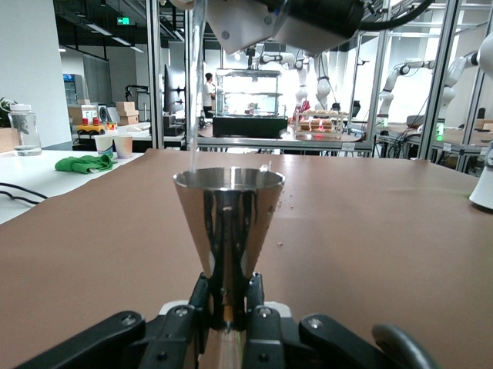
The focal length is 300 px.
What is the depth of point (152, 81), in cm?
120.0
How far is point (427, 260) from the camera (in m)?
0.433
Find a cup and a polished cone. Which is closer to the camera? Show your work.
Cup: at (122, 140), depth ≈ 116.3 cm
Polished cone: at (228, 203), depth ≈ 11.0 cm
Comparison: 11.0 < 116.3
Closer to the camera: polished cone
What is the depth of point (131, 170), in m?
0.932
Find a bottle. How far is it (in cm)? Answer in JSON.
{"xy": [21, 117], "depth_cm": 113.4}
